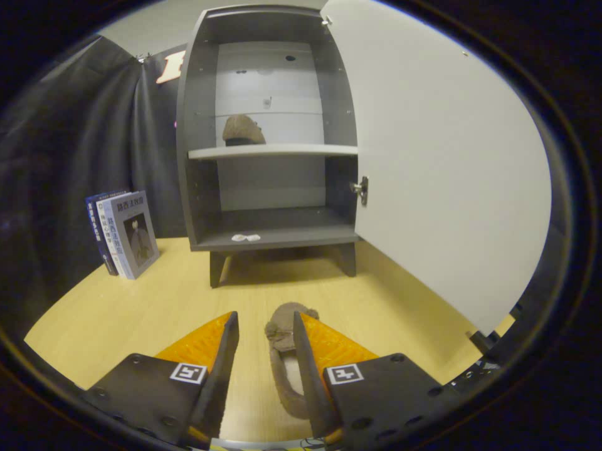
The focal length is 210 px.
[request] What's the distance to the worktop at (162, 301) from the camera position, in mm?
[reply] Roughly 344 mm
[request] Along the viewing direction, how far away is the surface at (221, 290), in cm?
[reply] Roughly 41.2 cm
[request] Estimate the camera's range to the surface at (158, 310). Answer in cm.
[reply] Roughly 31.4 cm
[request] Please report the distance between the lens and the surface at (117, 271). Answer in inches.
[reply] Roughly 15.9 in
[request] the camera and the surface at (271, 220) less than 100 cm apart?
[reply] Yes
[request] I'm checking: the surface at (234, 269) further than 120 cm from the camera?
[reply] No
